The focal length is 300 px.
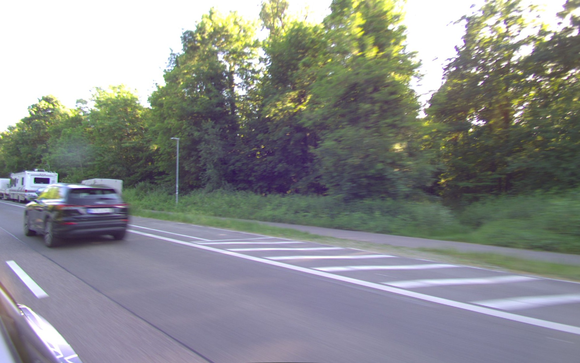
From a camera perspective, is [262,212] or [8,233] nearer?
[8,233]

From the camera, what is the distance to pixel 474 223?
1693 centimetres

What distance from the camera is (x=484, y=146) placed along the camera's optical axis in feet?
75.2

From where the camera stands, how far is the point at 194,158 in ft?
82.4

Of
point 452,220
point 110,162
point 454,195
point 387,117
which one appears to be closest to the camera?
point 452,220

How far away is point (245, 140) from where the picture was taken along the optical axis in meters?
28.2

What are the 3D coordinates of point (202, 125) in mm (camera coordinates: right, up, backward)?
(-7881, 5080, -28547)

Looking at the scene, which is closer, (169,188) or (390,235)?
(390,235)

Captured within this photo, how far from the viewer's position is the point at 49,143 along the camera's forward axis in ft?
164

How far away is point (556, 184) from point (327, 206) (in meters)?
14.7

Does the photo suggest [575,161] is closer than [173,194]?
Yes

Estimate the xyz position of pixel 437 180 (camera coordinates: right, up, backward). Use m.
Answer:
(6.68, 0.01, -13.24)

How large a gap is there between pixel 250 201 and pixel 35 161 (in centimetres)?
5881

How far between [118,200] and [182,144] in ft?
61.7

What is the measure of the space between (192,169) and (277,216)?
14927 millimetres

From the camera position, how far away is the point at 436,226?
11.7 meters

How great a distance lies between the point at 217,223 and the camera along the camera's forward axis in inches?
514

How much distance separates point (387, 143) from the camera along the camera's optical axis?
12.3 meters

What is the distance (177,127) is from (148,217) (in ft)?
65.0

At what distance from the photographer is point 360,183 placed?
13.5 metres

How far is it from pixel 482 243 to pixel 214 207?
47.3ft

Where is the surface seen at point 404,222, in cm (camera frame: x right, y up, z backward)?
(463, -160, -1173)

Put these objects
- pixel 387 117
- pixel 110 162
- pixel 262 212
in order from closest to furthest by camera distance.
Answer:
pixel 387 117, pixel 262 212, pixel 110 162
